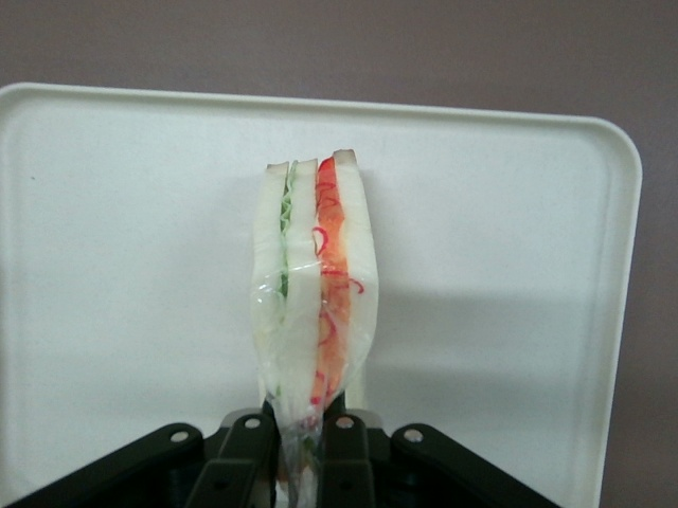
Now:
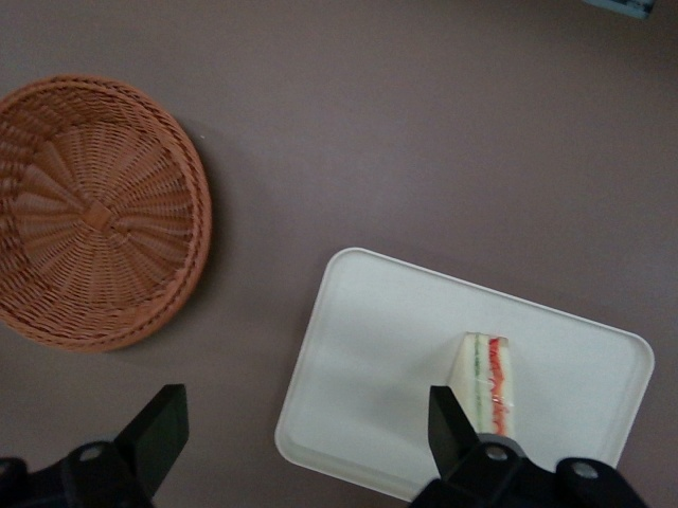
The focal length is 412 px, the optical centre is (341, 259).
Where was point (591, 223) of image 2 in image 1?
out of view
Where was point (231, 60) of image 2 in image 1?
out of view
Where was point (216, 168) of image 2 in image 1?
out of view
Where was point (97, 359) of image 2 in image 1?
out of view
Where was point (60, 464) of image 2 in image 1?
on the gripper
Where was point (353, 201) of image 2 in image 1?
out of view
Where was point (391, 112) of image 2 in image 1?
out of view
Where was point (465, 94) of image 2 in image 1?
out of view
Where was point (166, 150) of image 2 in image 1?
out of view
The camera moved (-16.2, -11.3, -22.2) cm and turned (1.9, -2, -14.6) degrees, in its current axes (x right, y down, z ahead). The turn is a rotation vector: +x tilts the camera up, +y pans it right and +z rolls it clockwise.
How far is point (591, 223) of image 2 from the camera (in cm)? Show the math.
In image 1: out of view, so can't triangulate
Depth ≈ 45.3 cm
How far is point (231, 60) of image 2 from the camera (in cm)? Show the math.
In image 1: out of view, so can't triangulate
Depth ≈ 46.6 cm
